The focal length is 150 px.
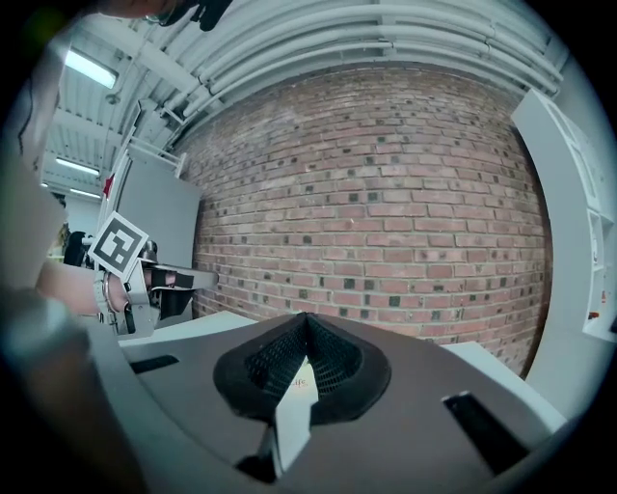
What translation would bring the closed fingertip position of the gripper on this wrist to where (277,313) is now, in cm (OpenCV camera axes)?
(-14.5, 26.9, 53.8)

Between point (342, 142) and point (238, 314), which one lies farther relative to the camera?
point (238, 314)

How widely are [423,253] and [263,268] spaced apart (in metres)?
0.696

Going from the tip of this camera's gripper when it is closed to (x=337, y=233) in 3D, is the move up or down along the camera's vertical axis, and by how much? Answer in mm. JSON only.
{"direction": "up", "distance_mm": 101}

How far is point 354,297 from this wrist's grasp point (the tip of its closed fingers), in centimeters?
49.8

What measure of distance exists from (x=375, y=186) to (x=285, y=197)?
40.9 cm

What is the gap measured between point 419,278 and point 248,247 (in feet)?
2.593

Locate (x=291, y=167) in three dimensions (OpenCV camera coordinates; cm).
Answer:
(-9.0, -39.4, 69.1)

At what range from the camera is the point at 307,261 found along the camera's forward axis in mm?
620

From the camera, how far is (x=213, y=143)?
3.264 feet

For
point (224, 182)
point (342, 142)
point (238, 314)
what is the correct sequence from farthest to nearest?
point (224, 182) → point (238, 314) → point (342, 142)

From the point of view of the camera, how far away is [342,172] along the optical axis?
1.976ft

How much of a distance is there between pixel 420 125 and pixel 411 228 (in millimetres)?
536

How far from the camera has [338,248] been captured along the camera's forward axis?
1.907ft

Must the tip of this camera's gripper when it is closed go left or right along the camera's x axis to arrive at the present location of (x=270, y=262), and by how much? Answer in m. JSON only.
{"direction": "left", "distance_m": 0.178}

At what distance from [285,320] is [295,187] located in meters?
0.663

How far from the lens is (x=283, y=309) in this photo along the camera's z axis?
2.085 ft

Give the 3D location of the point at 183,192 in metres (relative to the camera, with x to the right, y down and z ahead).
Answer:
(-0.788, -0.328, 0.721)

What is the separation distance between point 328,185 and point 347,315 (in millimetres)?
552

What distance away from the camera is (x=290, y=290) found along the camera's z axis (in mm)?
632

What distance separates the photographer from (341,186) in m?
0.599

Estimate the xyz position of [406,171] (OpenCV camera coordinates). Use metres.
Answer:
(0.407, -0.309, 0.511)

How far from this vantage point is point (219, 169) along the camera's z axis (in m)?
0.901

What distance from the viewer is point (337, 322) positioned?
95 millimetres

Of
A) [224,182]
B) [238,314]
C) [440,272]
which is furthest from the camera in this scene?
[224,182]
